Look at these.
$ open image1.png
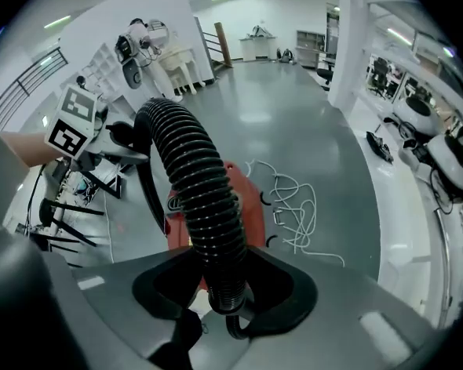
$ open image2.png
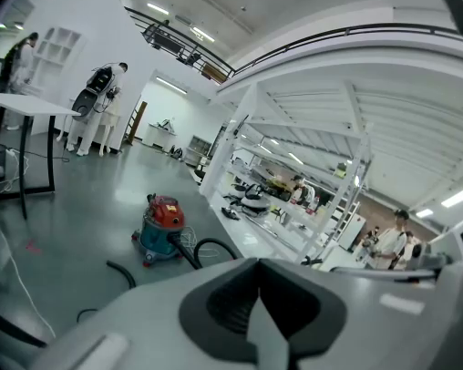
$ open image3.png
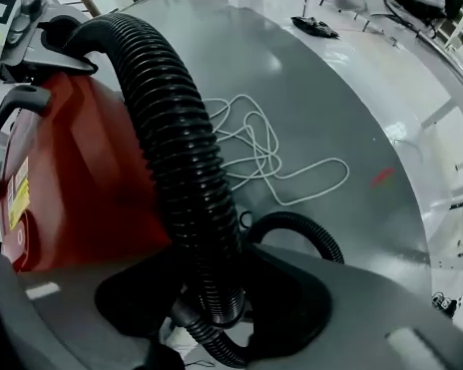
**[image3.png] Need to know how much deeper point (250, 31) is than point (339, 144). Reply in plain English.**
Taking point (339, 144) as the reference, point (250, 31) is farther away by 7.8 inches.

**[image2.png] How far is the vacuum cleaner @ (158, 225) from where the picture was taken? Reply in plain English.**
From where the picture was taken, the vacuum cleaner @ (158, 225) is about 34.5 inches away.

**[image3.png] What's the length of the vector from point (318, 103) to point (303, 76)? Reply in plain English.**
Going straight from point (318, 103) to point (303, 76) covers 6.4 inches.

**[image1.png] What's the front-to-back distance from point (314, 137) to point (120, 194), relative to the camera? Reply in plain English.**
Taking point (314, 137) as the reference, point (120, 194) is farther away by 4.8 inches.

